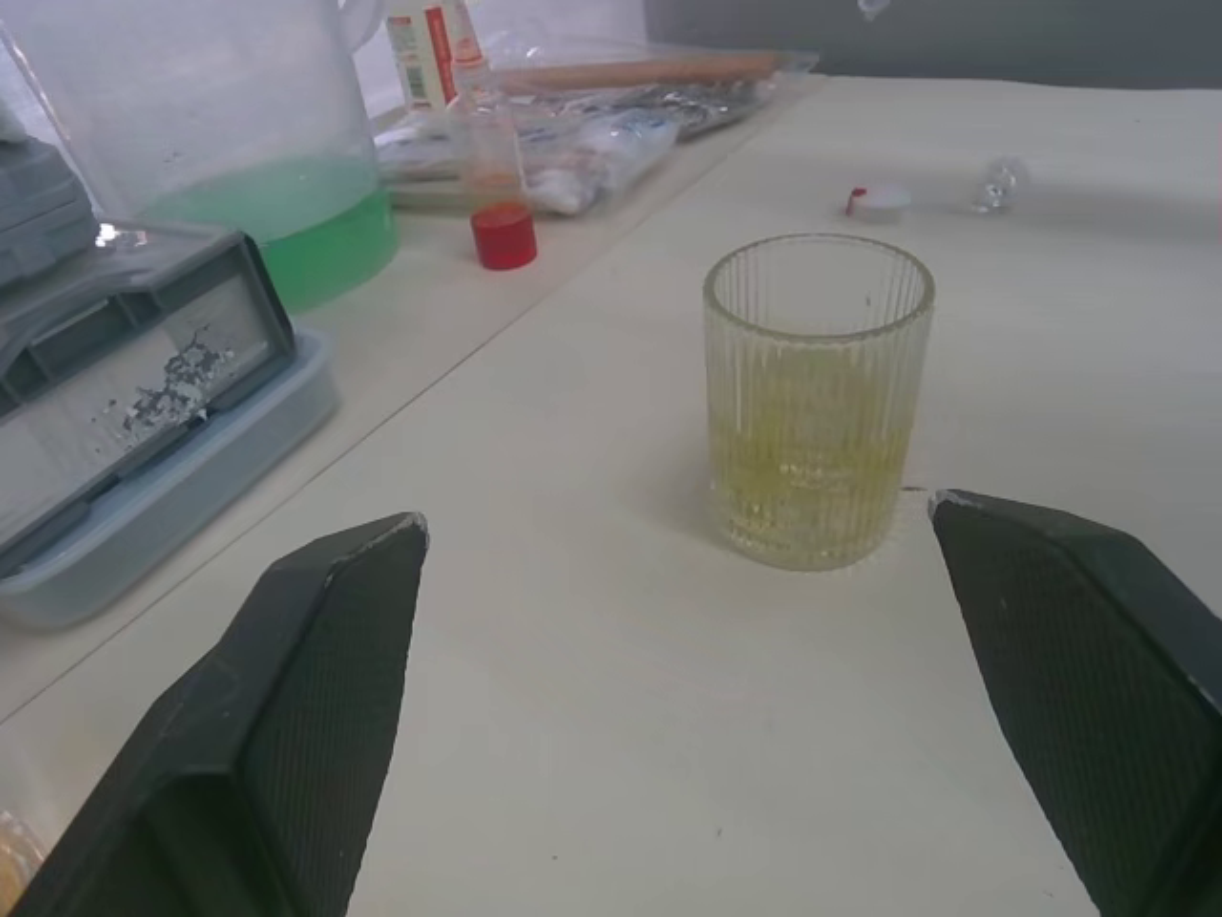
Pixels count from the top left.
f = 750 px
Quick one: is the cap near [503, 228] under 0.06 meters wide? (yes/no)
Yes
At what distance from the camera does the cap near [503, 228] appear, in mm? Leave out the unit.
446
